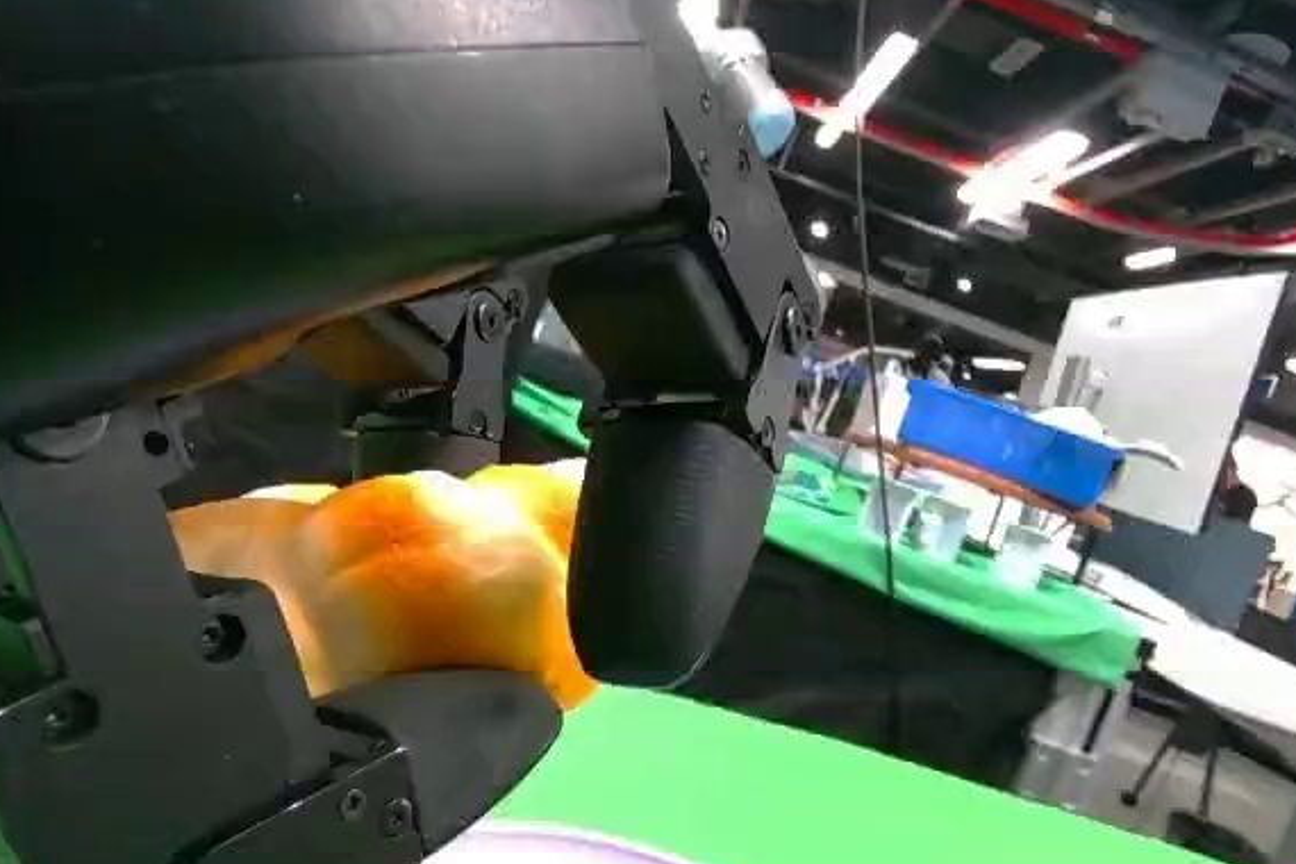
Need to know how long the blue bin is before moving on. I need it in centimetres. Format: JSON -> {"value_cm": 22.8}
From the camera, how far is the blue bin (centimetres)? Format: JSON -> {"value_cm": 99.7}
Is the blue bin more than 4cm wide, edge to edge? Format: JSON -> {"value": true}
